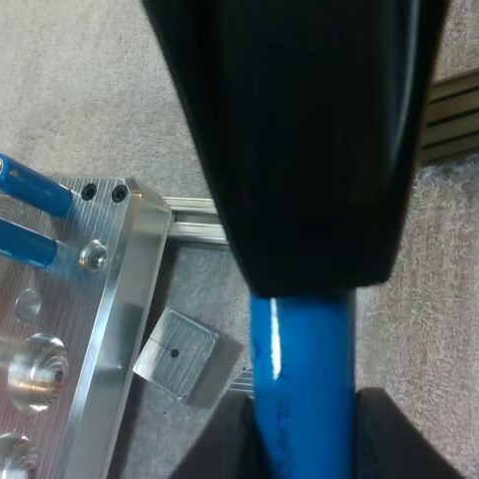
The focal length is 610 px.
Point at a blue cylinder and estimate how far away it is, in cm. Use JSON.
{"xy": [4, 174], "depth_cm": 30.7}
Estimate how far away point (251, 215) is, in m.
0.08
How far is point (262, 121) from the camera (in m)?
0.07
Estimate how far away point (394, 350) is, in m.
0.30
